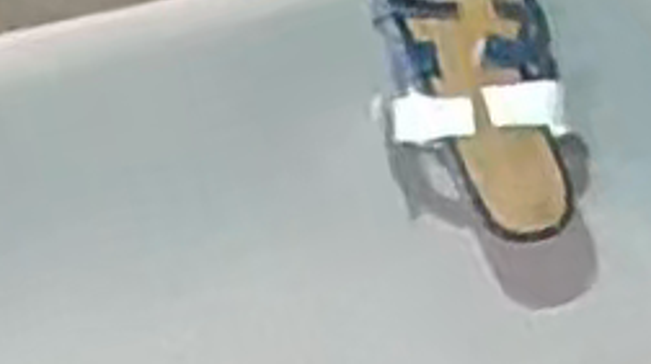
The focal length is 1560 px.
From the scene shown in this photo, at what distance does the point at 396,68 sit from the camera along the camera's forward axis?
883 millimetres

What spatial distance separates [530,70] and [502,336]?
0.154m

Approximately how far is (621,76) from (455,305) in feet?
0.580

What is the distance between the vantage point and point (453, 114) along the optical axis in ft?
2.798

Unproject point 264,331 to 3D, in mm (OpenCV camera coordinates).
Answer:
(-34, 85, 883)

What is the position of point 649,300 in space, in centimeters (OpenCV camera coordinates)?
(17.7, 6.5, 84.0)

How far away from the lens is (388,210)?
899mm

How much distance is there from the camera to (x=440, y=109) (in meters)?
0.857

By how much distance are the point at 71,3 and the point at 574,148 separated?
34.2 cm

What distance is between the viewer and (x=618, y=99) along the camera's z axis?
0.913 m

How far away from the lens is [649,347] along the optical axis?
819 mm

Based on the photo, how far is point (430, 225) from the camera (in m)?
0.889

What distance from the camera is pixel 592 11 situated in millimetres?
935

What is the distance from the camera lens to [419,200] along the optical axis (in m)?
0.896

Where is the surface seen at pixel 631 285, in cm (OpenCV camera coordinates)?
(16.8, 5.7, 84.7)
